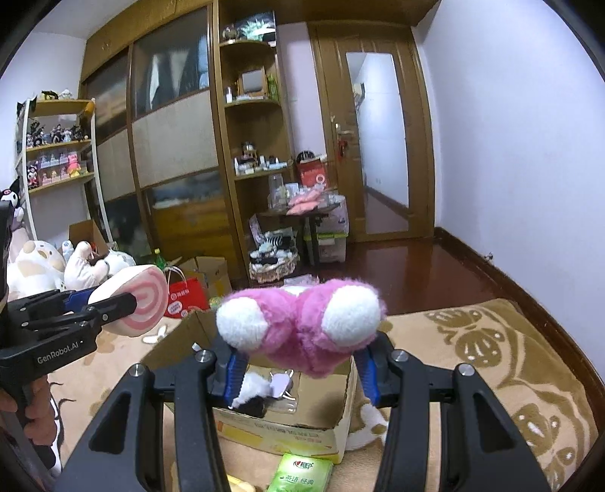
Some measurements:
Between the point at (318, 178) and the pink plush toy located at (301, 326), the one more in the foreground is the pink plush toy located at (301, 326).
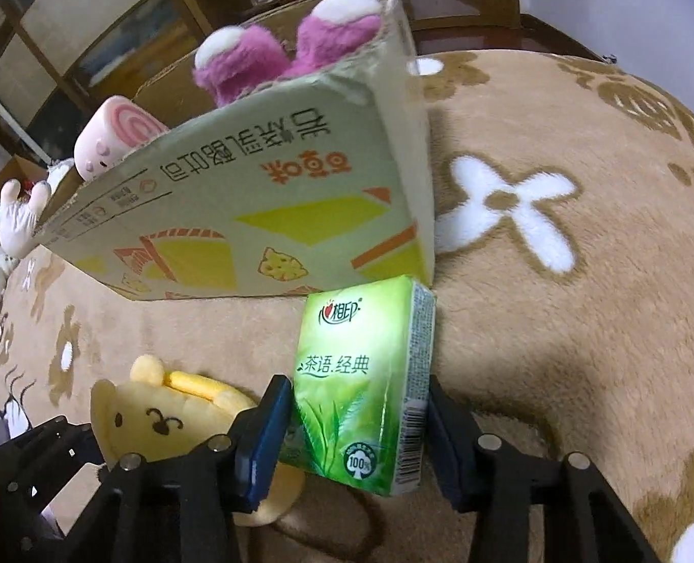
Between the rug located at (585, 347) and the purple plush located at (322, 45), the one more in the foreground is the purple plush.
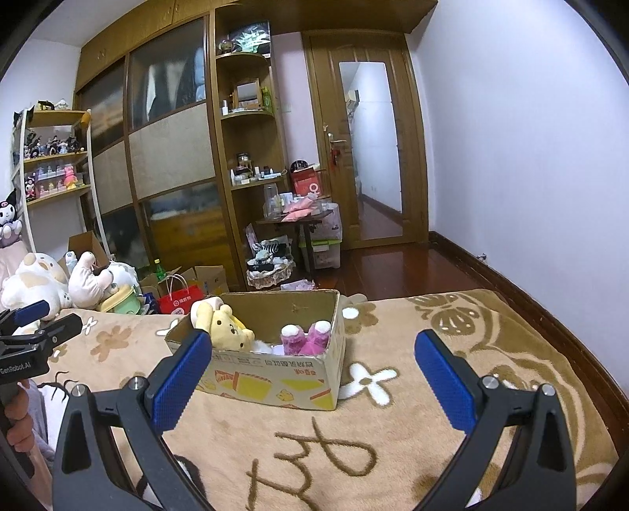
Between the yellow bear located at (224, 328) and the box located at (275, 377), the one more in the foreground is the box.
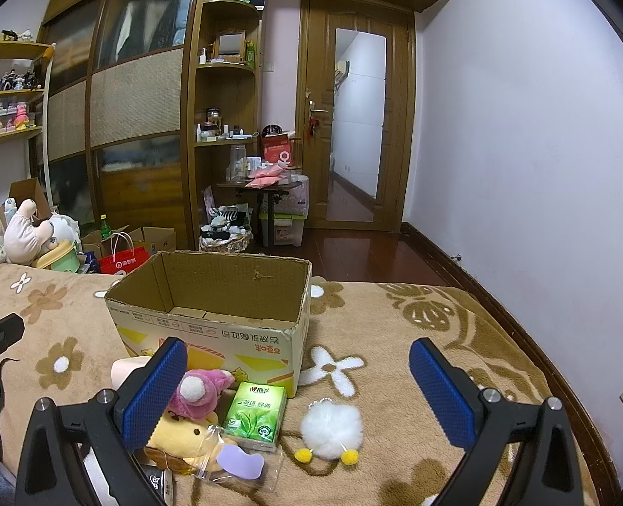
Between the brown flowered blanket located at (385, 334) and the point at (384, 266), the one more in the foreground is the brown flowered blanket located at (385, 334).
